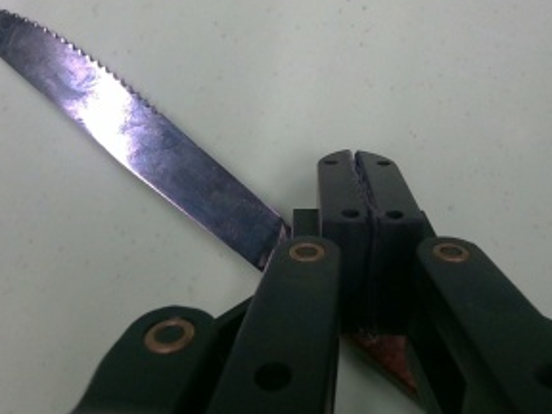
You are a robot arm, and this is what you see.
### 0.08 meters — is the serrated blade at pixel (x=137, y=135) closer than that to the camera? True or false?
false

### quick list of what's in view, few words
knife, dark gripper, pale surface

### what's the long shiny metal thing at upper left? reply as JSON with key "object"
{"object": "knife"}

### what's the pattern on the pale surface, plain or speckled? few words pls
faintly speckled

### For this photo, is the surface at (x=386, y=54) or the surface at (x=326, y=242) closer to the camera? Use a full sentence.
For the surface at (x=386, y=54) versus the surface at (x=326, y=242), closer to the camera is the surface at (x=326, y=242).

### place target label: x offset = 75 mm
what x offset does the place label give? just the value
75 mm

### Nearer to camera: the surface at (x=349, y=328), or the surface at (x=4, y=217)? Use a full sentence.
Comparing how far the surface at (x=349, y=328) and the surface at (x=4, y=217) are from the camera, the nearer is the surface at (x=349, y=328).

